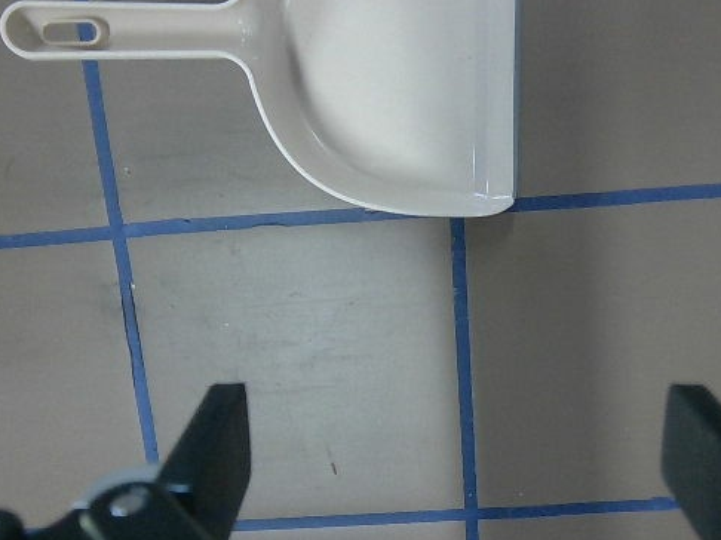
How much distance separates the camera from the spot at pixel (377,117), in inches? 18.4 in
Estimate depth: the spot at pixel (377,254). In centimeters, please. 48.3 cm
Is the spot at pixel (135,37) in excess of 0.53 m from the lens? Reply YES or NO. NO
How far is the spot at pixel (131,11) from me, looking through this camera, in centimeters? 39.5 cm
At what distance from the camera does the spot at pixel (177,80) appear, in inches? 18.6 in
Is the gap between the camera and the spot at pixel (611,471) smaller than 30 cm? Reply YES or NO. NO
